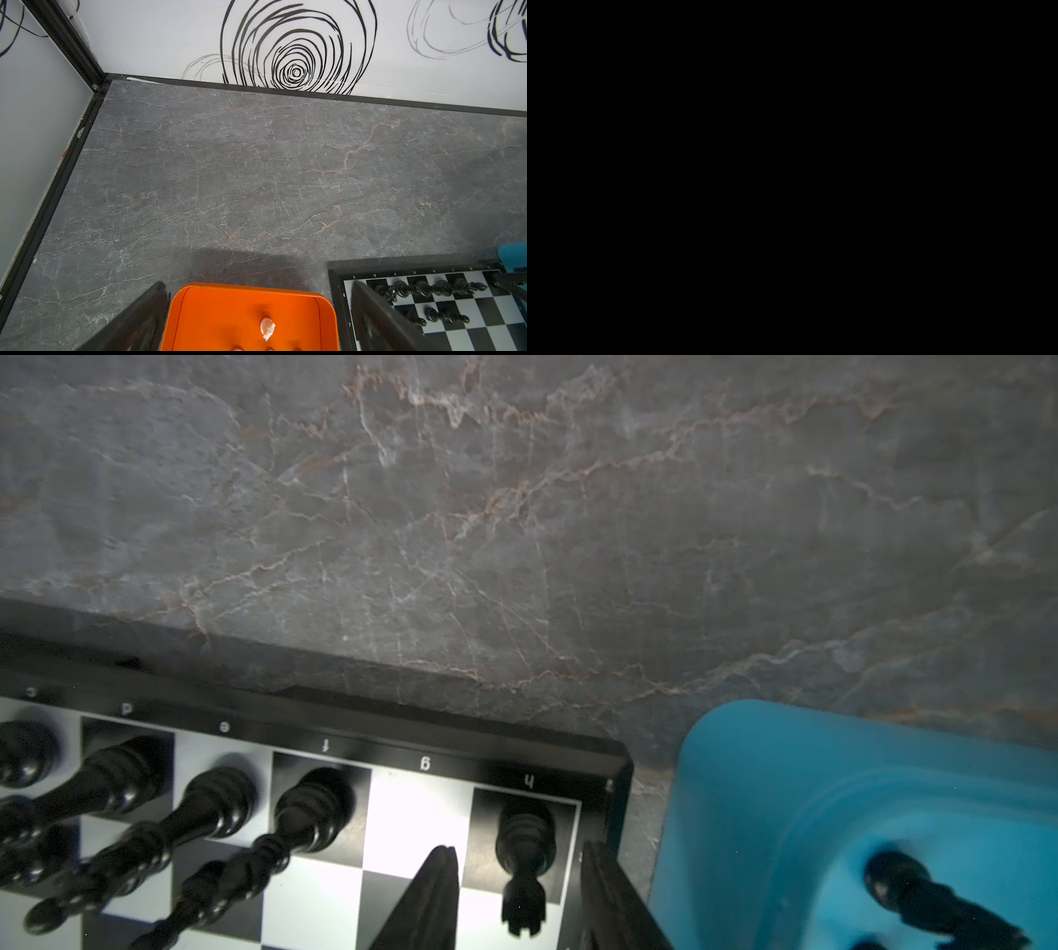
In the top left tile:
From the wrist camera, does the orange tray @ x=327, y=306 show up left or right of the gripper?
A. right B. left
A
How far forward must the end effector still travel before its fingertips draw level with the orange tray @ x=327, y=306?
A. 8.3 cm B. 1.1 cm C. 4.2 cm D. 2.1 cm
A
